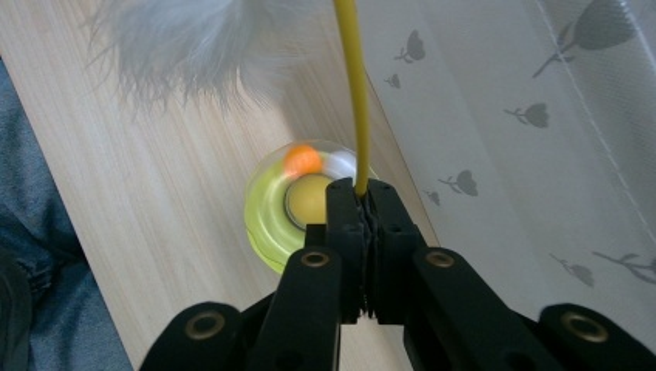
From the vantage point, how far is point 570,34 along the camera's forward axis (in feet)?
0.418

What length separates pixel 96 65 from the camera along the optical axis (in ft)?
0.887

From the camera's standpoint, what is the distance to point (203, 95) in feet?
0.926

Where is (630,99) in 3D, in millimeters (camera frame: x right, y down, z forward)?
(107, -31, 118)

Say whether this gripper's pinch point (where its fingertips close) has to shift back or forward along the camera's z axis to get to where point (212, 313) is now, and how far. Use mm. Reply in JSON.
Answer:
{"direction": "back", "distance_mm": 53}

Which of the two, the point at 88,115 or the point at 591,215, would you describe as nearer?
the point at 591,215

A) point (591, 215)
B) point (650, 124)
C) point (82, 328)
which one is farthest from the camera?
point (82, 328)

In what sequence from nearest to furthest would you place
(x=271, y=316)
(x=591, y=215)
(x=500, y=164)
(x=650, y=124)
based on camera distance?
(x=271, y=316), (x=650, y=124), (x=591, y=215), (x=500, y=164)

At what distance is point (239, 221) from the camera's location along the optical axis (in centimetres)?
27.5

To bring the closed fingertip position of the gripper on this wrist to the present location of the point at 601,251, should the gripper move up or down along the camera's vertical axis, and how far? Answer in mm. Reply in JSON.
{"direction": "down", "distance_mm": 21}

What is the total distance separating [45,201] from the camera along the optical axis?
0.281 m

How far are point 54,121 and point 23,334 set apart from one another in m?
0.168

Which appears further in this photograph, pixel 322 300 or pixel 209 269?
pixel 209 269

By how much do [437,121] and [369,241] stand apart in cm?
16.4

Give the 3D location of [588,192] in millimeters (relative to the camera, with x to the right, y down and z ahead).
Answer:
(113, 3, 143)

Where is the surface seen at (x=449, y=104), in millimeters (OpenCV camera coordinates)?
(76, -51, 208)

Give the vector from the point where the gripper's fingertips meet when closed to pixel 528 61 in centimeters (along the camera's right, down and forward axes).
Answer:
(7.9, -6.3, 3.4)

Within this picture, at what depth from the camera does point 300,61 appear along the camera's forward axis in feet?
0.984

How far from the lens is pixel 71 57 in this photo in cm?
26.8

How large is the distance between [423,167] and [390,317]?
20.0 centimetres

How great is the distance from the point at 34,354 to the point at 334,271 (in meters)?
0.324

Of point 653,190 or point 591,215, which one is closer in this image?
point 653,190

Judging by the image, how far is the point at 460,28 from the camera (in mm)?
176

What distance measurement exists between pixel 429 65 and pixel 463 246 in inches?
5.37

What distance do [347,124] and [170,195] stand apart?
6.28 inches

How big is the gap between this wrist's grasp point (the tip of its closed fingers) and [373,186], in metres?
0.013

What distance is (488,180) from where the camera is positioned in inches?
7.89
